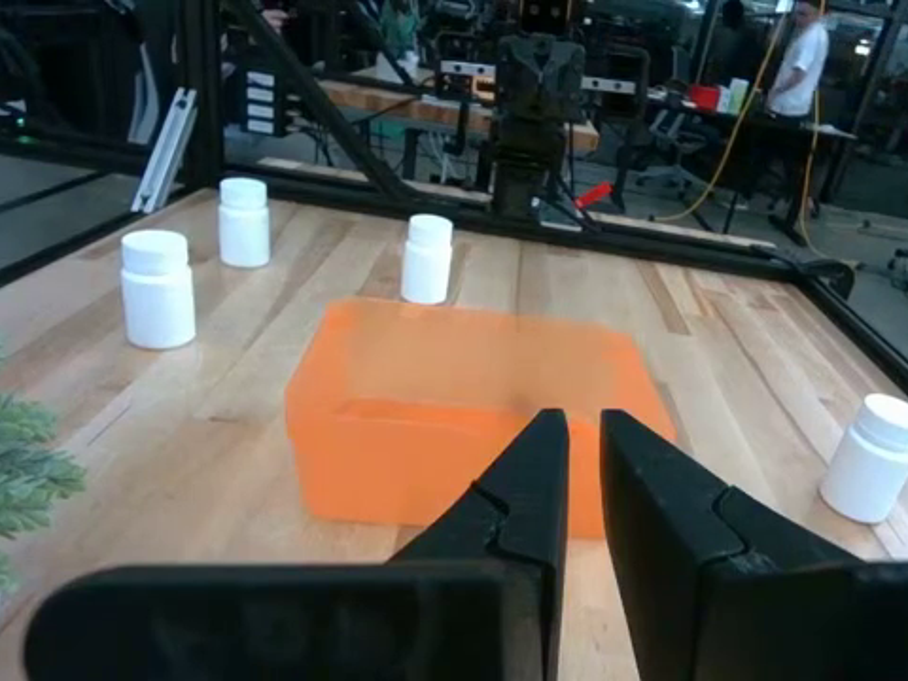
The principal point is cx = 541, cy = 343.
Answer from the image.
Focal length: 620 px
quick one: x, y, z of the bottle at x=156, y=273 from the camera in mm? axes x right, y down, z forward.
(-237, -41, 381)
